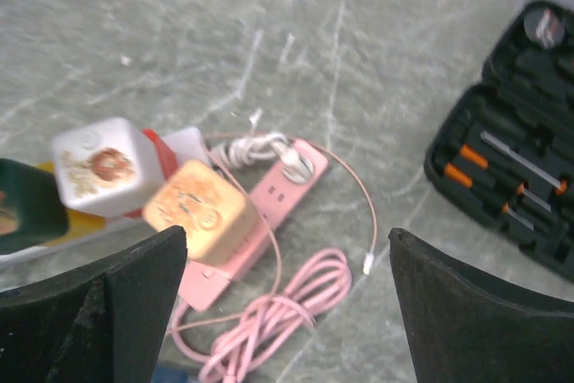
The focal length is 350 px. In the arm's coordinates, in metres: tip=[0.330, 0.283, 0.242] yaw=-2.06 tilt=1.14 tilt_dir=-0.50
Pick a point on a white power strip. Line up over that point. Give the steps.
White power strip: at (184, 141)
Spot straight below the gripper: (293, 265)
Error right in the picture ≈ -0.116 m
Error up in the picture ≈ 0.126 m
Picture right, in the arm's axes = (cos(yaw), sin(yaw)) = (cos(-2.06), sin(-2.06)) = (-0.470, -0.883)
Picture up, in the arm's axes = (-sin(yaw), cos(yaw)) = (0.883, -0.470)
Move = error right × picture right + error up × picture up = -0.116 × (-0.470, -0.883) + 0.126 × (0.883, -0.470) = (0.166, 0.043) m
New position = tip + move = (0.330, 0.283) + (0.166, 0.043) = (0.496, 0.326) m
Length of the move = √(0.166² + 0.043²) = 0.171 m
Lined up already (within 0.02 m)? 0.171 ≥ 0.02, so no
